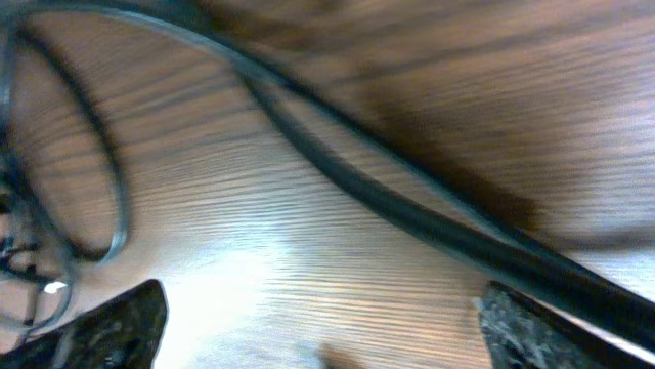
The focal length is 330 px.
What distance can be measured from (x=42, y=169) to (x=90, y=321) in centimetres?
20.3

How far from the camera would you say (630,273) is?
8.1cm

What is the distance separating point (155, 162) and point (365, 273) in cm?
10.9

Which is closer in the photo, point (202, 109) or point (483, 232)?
point (483, 232)

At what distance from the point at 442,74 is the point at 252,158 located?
0.073m

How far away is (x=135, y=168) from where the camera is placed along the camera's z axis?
0.539 ft

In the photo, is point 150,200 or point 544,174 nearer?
point 544,174

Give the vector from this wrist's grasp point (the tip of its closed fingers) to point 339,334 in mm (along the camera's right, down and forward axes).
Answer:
(6, 28, 43)

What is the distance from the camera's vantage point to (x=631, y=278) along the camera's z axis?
8.1cm

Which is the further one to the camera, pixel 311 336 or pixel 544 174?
pixel 311 336

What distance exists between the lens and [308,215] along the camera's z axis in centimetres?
12.3

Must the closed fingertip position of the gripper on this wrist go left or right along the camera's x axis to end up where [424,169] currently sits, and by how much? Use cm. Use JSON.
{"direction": "right", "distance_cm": 2.9}

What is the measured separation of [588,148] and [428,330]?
2.98 inches

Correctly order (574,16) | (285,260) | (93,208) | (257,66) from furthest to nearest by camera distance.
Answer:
(93,208), (285,260), (257,66), (574,16)

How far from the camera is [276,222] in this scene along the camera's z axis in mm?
132

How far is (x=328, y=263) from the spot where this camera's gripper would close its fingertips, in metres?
0.032

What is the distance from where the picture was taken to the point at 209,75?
0.399 ft

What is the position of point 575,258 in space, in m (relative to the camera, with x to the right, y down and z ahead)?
(0.065, 0.020, 0.086)

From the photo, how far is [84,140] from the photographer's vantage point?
179mm

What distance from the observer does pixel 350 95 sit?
0.324ft

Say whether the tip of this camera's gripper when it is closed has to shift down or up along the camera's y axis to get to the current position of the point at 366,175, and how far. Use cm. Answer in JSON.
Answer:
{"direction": "up", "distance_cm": 3.7}

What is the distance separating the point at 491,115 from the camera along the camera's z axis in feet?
0.273

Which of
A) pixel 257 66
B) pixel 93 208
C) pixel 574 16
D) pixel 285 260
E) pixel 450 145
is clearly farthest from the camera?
pixel 93 208

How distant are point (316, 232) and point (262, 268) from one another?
3.8 centimetres

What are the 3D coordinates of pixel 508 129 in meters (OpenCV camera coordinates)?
(0.046, -0.013, 0.083)

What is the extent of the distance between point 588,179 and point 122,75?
0.172 meters

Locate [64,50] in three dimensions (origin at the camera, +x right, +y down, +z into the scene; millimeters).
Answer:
(-125, -64, 158)
